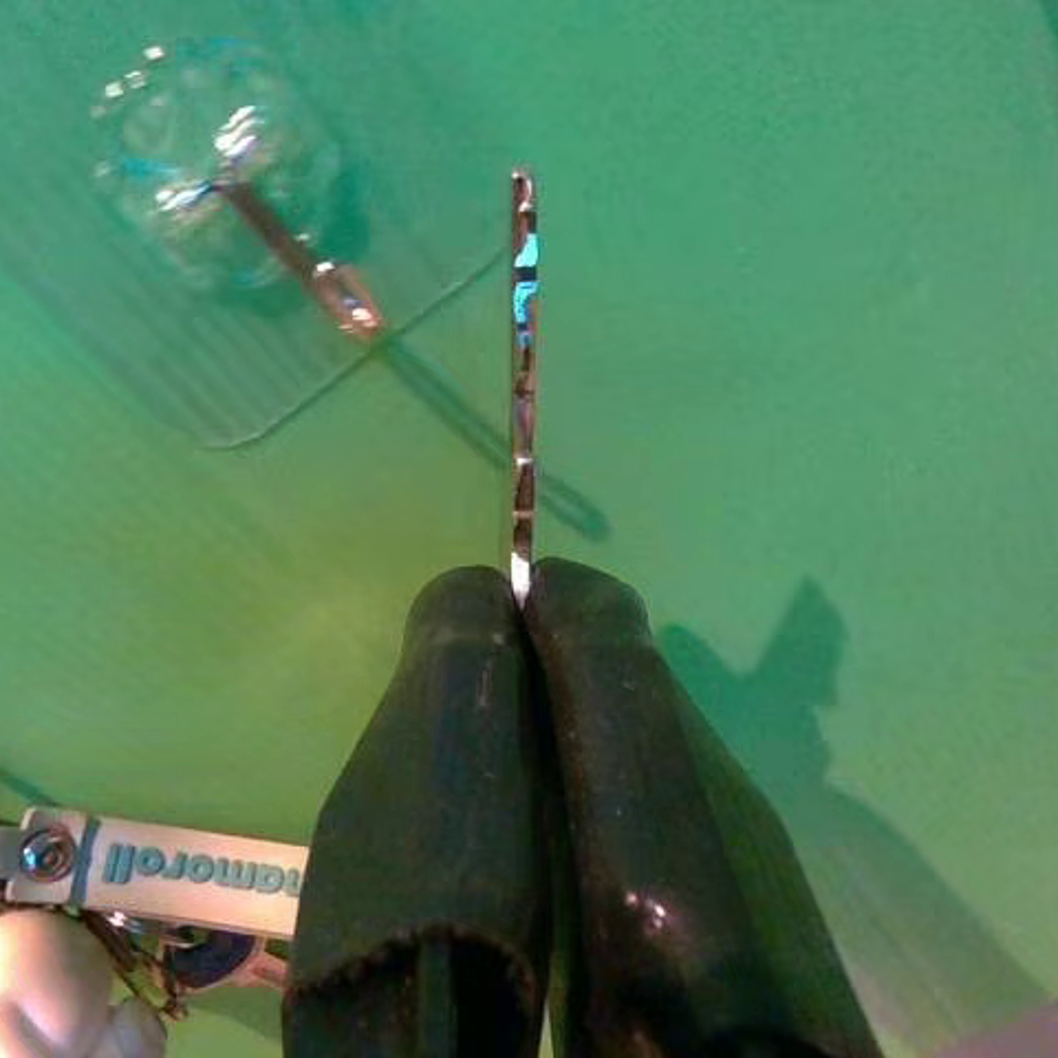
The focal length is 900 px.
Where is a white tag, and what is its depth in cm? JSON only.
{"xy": [184, 876], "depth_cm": 14.5}
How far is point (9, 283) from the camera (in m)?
0.105
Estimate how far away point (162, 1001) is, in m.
0.155
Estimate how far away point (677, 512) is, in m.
0.141
